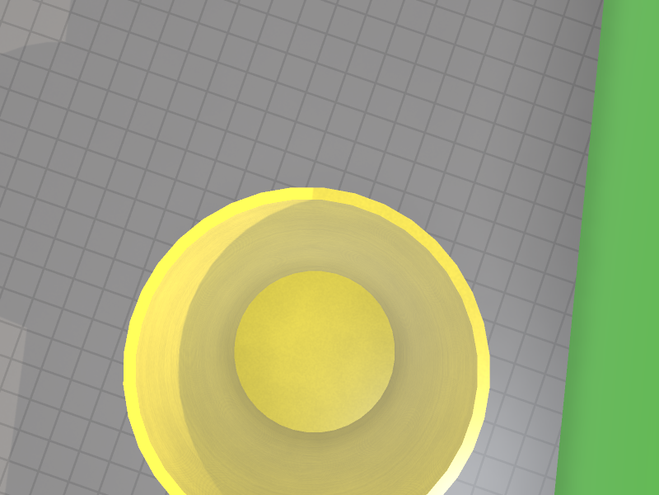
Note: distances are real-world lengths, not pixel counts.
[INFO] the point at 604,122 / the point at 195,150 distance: 5.7 inches.
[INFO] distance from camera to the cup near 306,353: 13.9 inches.
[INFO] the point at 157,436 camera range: 9.9 inches.
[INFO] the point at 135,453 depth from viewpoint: 14.0 inches.
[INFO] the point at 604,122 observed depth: 13.6 inches.
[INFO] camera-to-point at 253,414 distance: 13.5 inches.
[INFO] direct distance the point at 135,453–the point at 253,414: 1.9 inches.
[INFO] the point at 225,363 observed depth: 13.4 inches.
